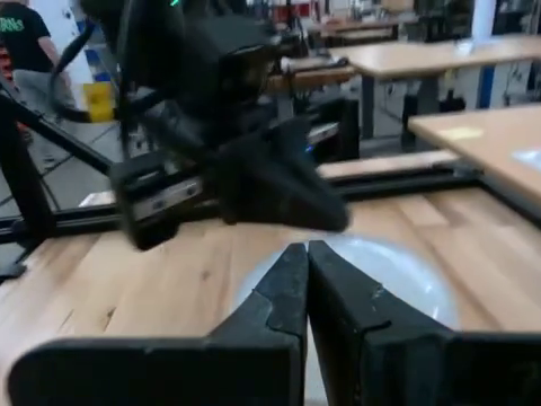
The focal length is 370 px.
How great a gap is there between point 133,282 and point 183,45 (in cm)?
33.1

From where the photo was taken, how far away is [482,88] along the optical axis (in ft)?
9.45

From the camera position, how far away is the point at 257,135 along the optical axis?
0.23 meters

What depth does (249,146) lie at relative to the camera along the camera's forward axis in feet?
0.71

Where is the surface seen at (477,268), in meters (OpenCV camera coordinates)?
(0.231, 0.074, 0.402)

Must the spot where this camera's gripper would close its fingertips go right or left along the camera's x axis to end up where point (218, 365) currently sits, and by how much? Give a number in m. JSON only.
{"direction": "left", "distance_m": 0.016}

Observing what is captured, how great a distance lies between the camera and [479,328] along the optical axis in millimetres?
329

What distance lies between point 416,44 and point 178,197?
2.65m

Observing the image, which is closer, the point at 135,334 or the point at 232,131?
the point at 232,131

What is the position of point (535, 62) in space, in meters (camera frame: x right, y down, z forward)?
(1.271, -0.672, 1.713)

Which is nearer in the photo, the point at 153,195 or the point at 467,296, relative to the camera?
the point at 153,195

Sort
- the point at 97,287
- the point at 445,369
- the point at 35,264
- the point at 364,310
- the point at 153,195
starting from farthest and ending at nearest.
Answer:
the point at 35,264 → the point at 97,287 → the point at 153,195 → the point at 364,310 → the point at 445,369

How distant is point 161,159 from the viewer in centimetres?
21.2

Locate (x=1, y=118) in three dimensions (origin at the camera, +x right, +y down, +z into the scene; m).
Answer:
(-0.385, -0.120, 0.517)

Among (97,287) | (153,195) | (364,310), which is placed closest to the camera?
(364,310)

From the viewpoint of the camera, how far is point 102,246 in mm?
551

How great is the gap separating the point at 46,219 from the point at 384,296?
2.107 feet

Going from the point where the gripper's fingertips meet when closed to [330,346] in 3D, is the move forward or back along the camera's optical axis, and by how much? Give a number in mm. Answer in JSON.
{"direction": "back", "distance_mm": 30}

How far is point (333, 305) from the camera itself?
76 mm

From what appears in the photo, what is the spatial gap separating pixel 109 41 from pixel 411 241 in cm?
39.8

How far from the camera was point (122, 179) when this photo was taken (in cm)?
19.5

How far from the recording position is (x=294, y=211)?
20.9 cm

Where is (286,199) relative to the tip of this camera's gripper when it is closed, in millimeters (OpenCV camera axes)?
(-2, -20, 99)

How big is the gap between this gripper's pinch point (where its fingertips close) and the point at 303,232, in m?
0.41

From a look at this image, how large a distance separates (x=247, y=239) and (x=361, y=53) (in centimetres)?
207.0

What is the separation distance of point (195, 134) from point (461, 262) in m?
0.34

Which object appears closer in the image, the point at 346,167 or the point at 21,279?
the point at 21,279
